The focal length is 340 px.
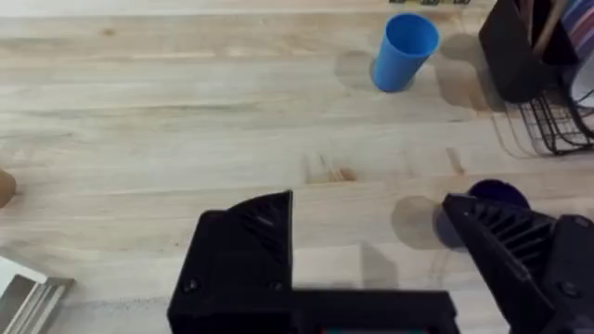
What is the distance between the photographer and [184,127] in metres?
0.509

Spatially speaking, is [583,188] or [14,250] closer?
[14,250]

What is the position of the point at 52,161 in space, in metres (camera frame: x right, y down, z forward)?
(-0.344, -0.012, 0.480)

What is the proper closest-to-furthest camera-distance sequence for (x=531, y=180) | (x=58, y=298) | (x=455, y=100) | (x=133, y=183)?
(x=58, y=298) → (x=133, y=183) → (x=531, y=180) → (x=455, y=100)

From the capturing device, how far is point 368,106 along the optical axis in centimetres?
53.8

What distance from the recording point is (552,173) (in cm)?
51.2

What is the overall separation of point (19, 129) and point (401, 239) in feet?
1.878

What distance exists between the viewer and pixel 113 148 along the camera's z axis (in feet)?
1.612

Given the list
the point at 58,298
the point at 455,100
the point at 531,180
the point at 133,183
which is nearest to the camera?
the point at 58,298

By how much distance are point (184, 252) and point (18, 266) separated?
7.28 inches

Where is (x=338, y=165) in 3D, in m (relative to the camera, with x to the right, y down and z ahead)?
(0.065, -0.007, 0.499)

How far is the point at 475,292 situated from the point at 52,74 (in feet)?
2.292

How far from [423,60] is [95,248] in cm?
50.7

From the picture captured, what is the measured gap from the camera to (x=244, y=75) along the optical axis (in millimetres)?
547

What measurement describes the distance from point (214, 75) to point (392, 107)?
28.9cm

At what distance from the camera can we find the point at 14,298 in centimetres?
40.8

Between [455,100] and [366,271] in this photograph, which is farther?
[455,100]

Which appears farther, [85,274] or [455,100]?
[455,100]

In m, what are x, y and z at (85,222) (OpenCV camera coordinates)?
(-0.280, 0.070, 0.453)

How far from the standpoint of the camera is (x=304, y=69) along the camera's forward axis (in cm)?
55.7

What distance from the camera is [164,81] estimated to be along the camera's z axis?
1.759ft

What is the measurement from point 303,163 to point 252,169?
7.4 centimetres

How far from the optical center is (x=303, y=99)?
53.6 cm
